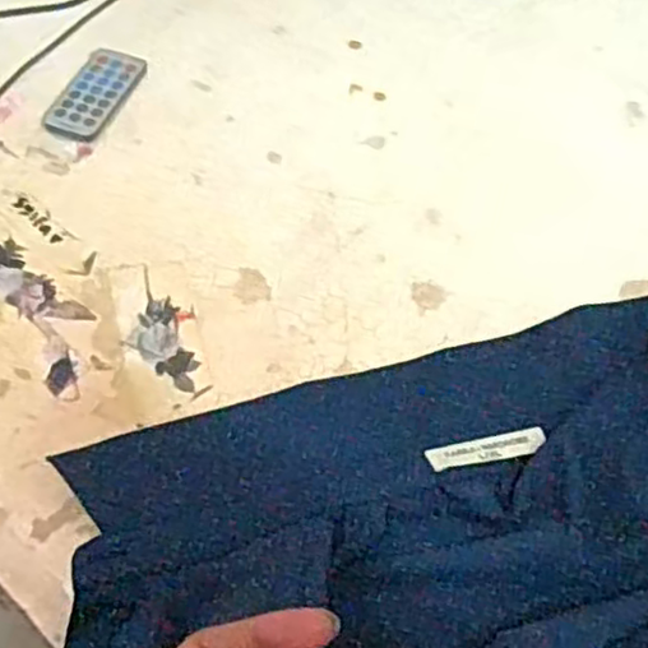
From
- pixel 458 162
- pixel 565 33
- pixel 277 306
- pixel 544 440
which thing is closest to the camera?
pixel 544 440

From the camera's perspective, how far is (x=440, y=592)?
39.9 cm

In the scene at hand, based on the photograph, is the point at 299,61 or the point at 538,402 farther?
the point at 299,61

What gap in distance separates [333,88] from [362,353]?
0.723 ft

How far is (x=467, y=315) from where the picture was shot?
500mm

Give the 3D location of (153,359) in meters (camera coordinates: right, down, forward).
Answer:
(-0.096, 0.020, 0.470)

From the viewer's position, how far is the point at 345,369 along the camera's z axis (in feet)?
1.57

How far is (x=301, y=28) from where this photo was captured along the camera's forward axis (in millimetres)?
635

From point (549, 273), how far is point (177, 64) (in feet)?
0.97

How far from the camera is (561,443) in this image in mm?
446

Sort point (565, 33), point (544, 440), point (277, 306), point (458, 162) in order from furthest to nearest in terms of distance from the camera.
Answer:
point (565, 33) > point (458, 162) > point (277, 306) > point (544, 440)

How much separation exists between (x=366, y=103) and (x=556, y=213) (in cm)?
15.4

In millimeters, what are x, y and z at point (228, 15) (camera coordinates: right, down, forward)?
(-72, -232, 633)

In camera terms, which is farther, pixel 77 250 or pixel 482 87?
pixel 482 87

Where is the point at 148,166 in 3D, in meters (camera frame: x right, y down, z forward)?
(-0.114, -0.103, 0.546)

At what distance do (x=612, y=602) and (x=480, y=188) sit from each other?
0.28m

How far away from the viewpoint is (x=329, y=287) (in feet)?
1.66

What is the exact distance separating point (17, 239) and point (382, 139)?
24.9 cm

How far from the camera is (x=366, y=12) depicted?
0.65m

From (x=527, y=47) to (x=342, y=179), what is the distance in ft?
0.66

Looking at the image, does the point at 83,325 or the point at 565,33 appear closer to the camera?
the point at 83,325

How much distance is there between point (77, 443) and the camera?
437mm

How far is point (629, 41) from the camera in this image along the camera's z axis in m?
0.65
